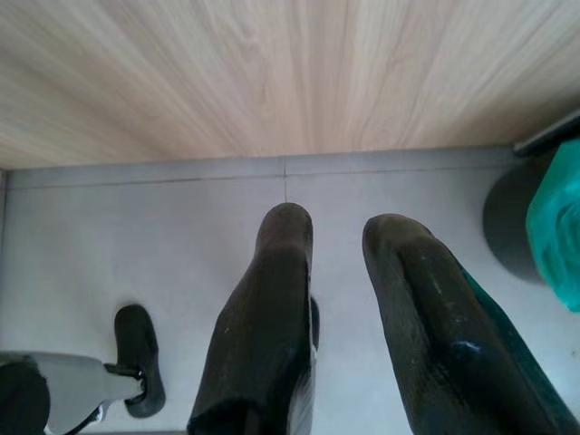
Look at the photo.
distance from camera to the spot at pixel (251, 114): 48.1 cm
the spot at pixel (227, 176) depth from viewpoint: 68.0 cm
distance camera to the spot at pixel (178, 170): 68.9 cm
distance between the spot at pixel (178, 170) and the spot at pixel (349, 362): 45.7 cm
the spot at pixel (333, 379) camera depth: 61.4 cm
